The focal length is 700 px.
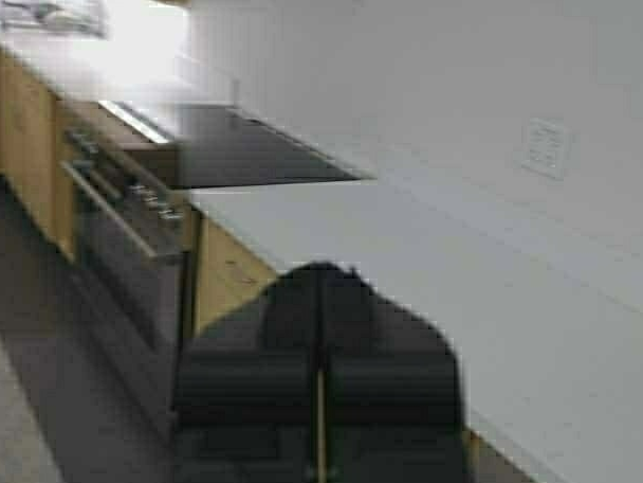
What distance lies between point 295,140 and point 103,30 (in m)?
1.717

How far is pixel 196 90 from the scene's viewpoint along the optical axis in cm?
258.9

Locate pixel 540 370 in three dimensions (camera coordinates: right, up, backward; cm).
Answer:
(32.6, -19.1, -103.5)

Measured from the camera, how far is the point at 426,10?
1.621m

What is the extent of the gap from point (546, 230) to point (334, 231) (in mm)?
430

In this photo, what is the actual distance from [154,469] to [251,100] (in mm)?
1187

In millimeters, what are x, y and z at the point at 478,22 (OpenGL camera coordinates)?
(334, 466, -1502)

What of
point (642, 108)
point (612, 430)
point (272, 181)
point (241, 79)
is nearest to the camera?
point (612, 430)

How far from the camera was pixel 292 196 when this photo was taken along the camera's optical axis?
1.629 meters

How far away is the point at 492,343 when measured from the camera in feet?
3.584

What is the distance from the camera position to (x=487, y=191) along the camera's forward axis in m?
1.539

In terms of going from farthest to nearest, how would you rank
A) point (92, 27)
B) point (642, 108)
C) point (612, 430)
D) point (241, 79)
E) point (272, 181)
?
1. point (92, 27)
2. point (241, 79)
3. point (272, 181)
4. point (642, 108)
5. point (612, 430)

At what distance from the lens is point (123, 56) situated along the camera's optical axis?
2.969m

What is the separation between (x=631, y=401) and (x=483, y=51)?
820 mm

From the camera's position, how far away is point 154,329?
180.6 centimetres

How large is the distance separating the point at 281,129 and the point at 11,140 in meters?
1.454

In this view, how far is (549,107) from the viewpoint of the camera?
4.543ft

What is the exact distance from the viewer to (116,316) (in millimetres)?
2032

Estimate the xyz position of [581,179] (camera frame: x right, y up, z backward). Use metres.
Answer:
(0.498, 0.119, -1.345)

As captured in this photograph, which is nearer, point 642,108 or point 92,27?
point 642,108

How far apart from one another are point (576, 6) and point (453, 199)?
1.612 feet

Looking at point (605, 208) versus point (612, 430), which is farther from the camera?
point (605, 208)

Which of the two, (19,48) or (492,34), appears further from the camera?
(19,48)
